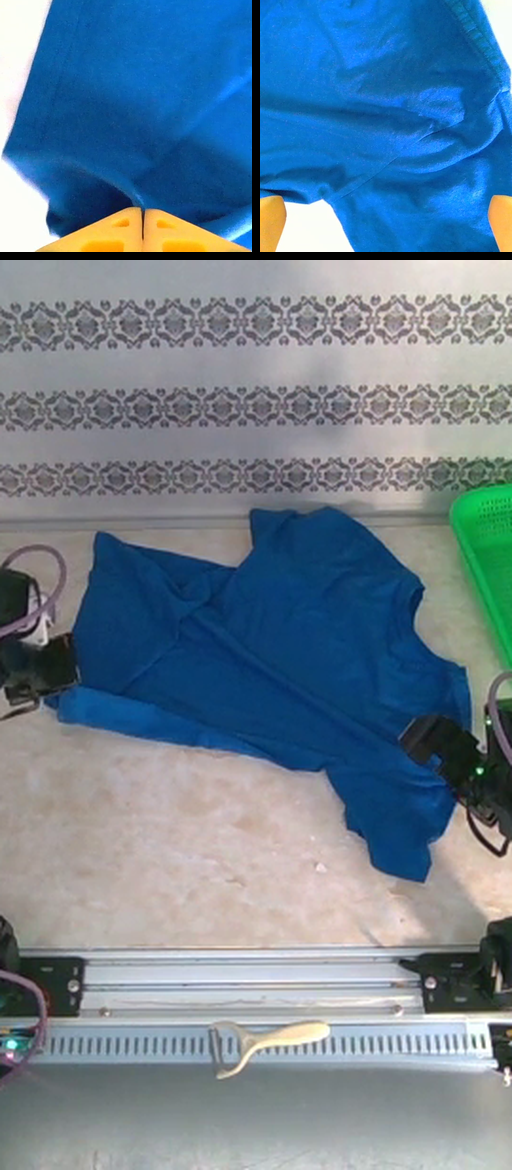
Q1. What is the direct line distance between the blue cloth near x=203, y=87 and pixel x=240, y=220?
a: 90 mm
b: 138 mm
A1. a

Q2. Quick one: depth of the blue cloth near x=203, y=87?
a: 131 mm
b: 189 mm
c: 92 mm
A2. b

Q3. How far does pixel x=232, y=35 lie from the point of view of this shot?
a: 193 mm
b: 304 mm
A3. a

